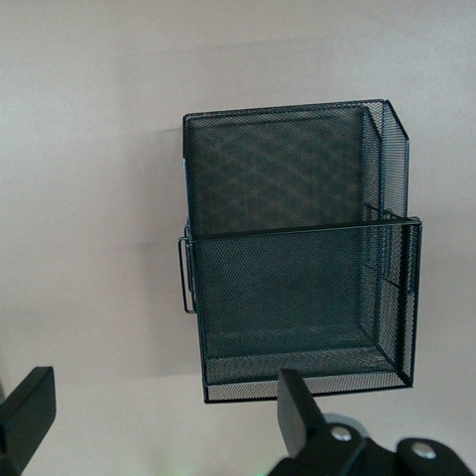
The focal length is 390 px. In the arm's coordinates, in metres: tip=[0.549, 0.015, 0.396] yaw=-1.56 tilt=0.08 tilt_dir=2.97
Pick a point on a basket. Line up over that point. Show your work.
Basket: at (328, 245)
Where the gripper would land: (186, 250)
Error right in the image ≈ 0.202 m
Error up in the image ≈ -0.029 m
Image right, in the arm's axes = (cos(yaw), sin(yaw)) = (cos(-1.56), sin(-1.56)) = (0.011, -1.000)
Image up, in the arm's axes = (-sin(yaw), cos(yaw)) = (1.000, 0.011)
Move = error right * image right + error up * image up = 0.202 * (0.011, -1.000) + (-0.029) * (1.000, 0.011) = (-0.027, -0.202) m
New position = tip + move = (0.549, 0.015) + (-0.027, -0.202) = (0.522, -0.187) m
Distance to move = sqrt((-0.027)^2 + (-0.202)^2) = 0.204 m
Already lined up (within 0.02 m)? 0.204 >= 0.02, so no
